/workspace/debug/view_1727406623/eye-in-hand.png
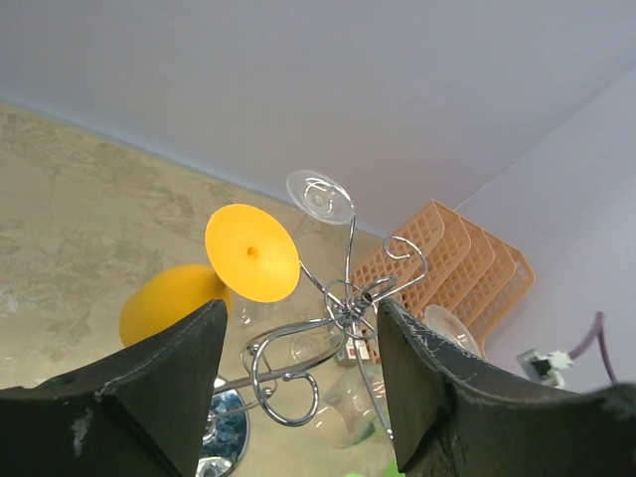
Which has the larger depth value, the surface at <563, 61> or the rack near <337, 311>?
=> The surface at <563, 61>
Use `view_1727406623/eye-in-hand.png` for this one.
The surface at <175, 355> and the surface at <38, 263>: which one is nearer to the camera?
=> The surface at <175, 355>
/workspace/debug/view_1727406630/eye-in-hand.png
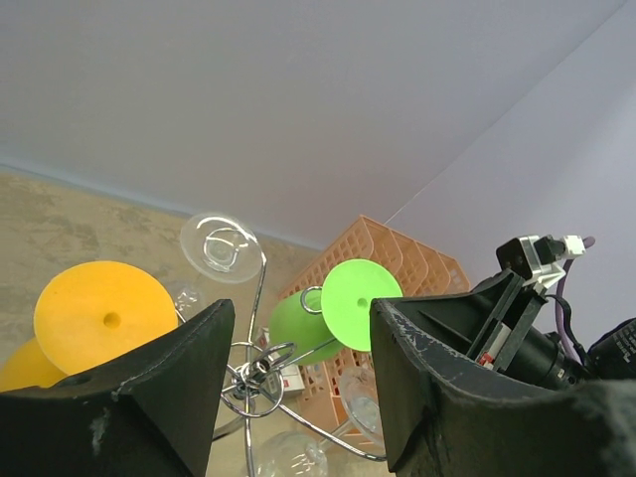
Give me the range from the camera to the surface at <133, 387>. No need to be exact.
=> 3 inches
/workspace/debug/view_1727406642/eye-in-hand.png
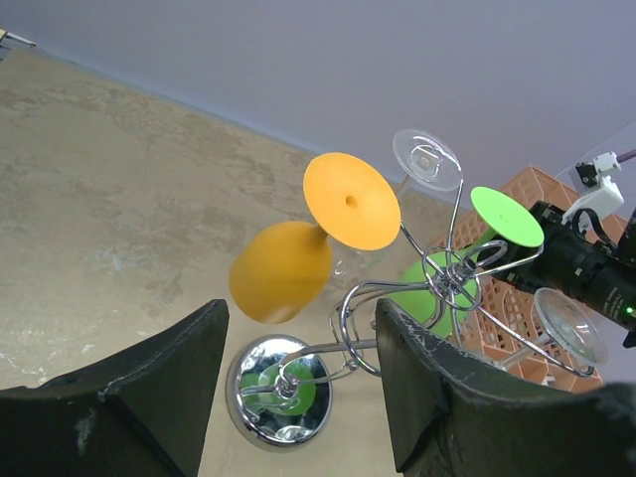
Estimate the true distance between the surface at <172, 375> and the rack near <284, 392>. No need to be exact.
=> 17 inches
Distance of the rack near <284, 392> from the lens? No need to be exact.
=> 19 inches
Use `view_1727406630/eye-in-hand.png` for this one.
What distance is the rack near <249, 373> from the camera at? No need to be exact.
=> 10 inches
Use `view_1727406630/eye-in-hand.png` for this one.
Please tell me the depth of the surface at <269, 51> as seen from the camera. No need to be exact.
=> 25 inches
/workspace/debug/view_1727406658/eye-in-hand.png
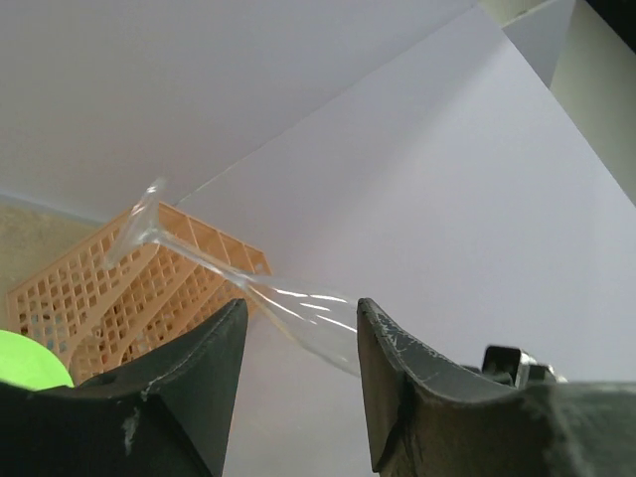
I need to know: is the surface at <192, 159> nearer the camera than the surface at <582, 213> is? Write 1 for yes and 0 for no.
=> 0
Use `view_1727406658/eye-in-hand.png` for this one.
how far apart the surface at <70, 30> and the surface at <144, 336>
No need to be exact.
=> 18 inches
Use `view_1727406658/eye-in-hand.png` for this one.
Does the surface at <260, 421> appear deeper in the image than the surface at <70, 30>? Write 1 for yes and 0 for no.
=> 1
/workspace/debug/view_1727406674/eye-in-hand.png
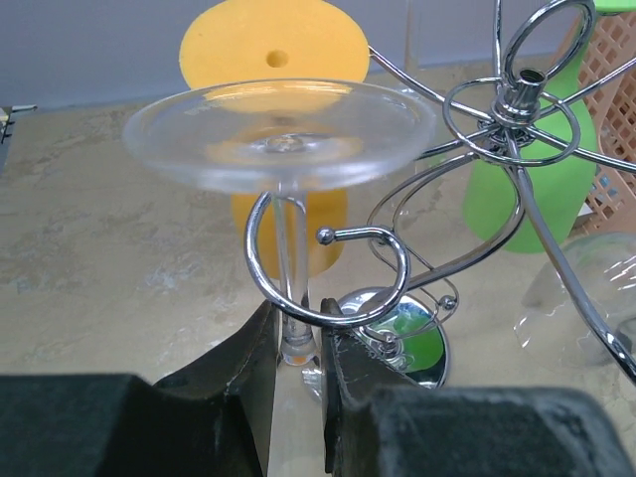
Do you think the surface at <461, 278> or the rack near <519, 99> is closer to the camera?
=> The rack near <519, 99>
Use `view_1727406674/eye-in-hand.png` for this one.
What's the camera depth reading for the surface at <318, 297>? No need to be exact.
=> 18 inches
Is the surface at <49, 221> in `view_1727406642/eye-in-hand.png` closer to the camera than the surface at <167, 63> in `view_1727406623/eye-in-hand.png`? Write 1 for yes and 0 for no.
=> 1
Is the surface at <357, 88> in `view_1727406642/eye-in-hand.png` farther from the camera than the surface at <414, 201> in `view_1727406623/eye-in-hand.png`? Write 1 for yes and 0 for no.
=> 0
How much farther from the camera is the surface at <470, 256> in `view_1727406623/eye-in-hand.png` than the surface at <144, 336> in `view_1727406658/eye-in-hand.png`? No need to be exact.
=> 6 inches
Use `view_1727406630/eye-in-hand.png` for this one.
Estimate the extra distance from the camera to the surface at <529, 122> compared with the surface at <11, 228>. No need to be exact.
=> 12 inches
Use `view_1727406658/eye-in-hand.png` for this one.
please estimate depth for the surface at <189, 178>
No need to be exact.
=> 34 inches
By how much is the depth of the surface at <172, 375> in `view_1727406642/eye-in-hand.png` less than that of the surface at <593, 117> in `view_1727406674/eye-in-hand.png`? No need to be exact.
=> 16 inches
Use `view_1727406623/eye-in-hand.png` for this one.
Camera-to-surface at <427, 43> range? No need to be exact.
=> 28 inches
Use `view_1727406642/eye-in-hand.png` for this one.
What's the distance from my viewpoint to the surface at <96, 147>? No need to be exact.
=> 23 inches
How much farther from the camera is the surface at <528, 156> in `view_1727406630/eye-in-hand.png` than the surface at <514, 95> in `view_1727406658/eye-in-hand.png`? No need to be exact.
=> 5 inches
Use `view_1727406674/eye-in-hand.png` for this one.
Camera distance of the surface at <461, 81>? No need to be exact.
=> 28 inches
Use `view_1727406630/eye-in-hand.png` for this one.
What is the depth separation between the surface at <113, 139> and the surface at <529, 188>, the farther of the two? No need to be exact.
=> 7 inches
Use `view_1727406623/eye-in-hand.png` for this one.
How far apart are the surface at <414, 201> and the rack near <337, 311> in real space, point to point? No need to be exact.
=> 31 inches
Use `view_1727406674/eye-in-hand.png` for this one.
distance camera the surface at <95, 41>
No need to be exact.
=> 23 inches
